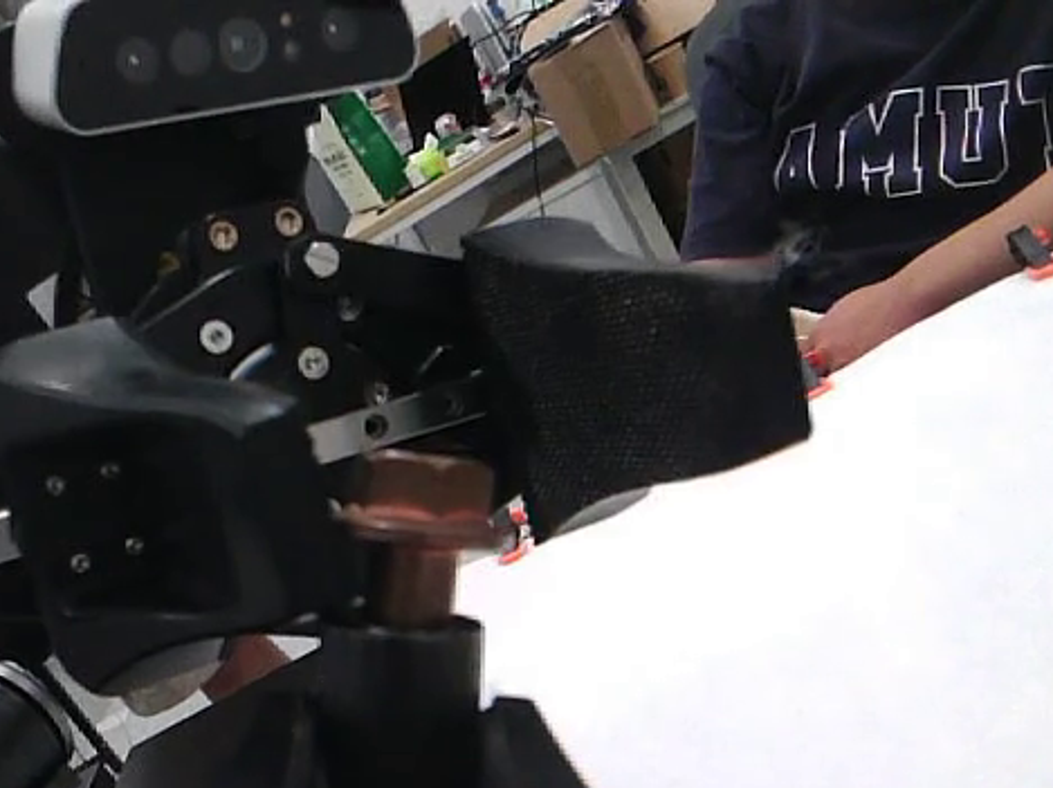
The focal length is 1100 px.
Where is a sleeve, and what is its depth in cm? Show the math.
Location: (733, 218)
Edges: (697, 140), (773, 140)
Size in pixels = 773 - 697 = 76 px
Actual size ≈ 7.3 cm
Depth = focal length * actual size / size in pixels = 1100 * 7.3 / 76 = 105.7 cm
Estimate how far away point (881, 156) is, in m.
0.953
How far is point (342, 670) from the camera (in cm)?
11.1
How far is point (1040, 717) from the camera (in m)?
0.356
